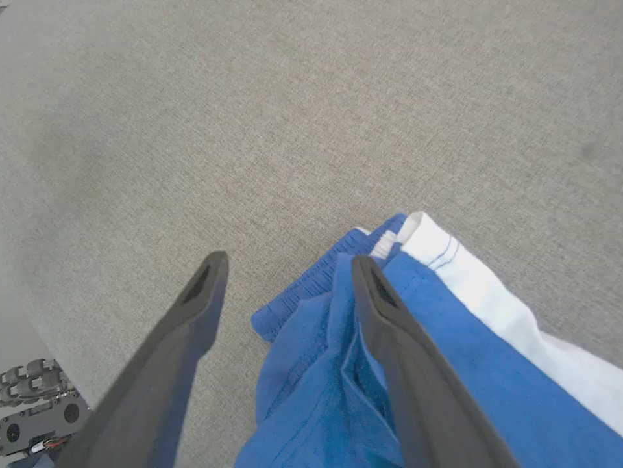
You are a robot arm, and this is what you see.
- distance camera to the bunched garment at (x=446, y=337): 138 mm.
- spatial distance the bunched garment at (x=446, y=337) to pixel (x=262, y=357): 100 mm.
- distance camera to pixel (x=279, y=356): 141 mm.
